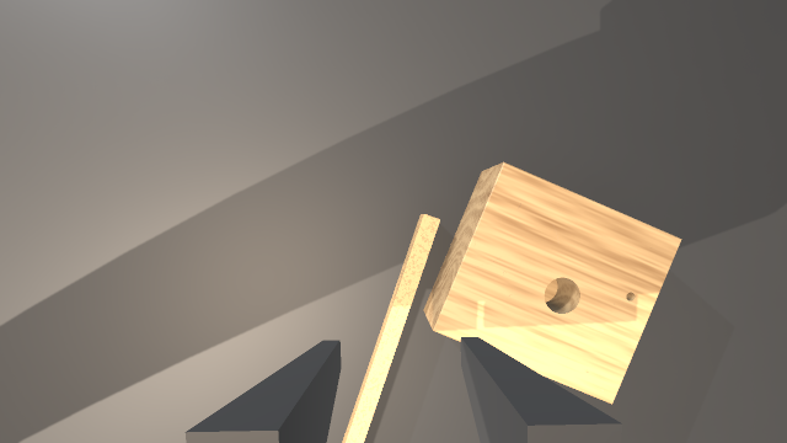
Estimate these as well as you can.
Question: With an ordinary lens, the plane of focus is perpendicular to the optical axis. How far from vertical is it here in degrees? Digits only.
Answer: 88

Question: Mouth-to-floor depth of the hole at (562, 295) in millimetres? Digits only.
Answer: 23

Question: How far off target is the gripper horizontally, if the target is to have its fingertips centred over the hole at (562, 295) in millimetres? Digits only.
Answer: 77

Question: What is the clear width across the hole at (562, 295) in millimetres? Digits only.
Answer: 17

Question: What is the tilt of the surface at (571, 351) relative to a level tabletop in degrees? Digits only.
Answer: 0

